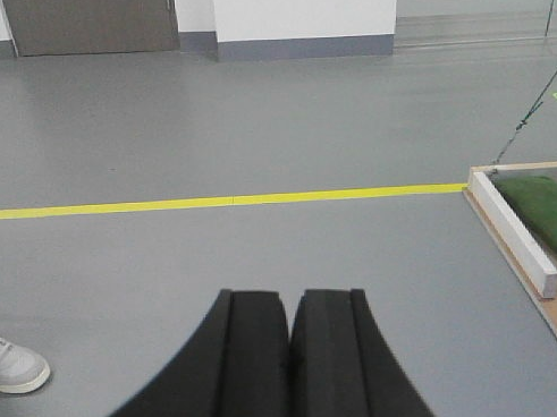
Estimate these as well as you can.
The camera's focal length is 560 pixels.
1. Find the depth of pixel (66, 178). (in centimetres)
~203.8 cm.
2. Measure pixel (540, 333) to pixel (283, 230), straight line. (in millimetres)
~740 mm.
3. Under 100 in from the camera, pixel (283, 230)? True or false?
True.
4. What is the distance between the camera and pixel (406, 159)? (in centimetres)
~201.8 cm.
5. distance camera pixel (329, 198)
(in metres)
~1.818 m.
